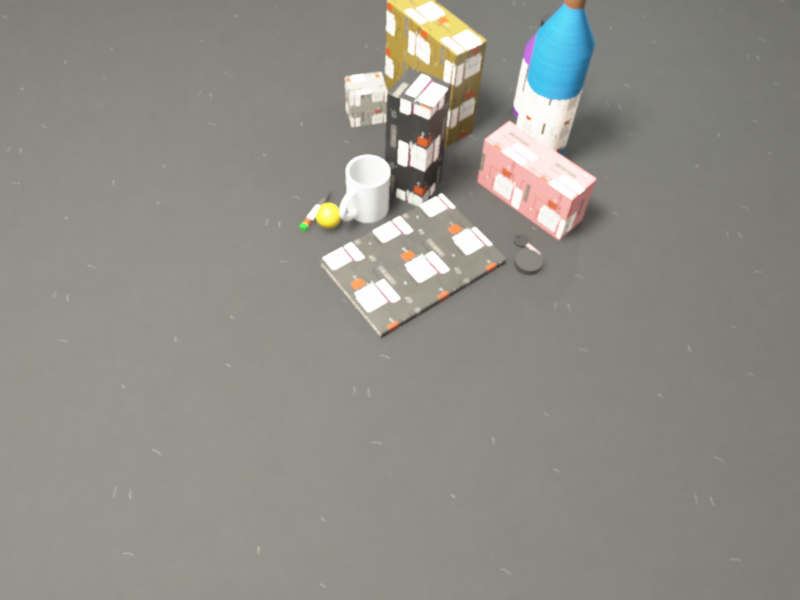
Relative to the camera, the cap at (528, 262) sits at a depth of 119.1 cm.
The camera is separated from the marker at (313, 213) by 123.3 cm.
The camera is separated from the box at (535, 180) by 118.8 cm.
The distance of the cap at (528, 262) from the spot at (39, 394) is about 72.6 cm.
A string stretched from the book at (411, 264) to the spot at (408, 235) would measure 5.7 cm.
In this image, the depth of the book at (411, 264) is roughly 118.0 cm.
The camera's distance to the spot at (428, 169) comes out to 120.4 cm.
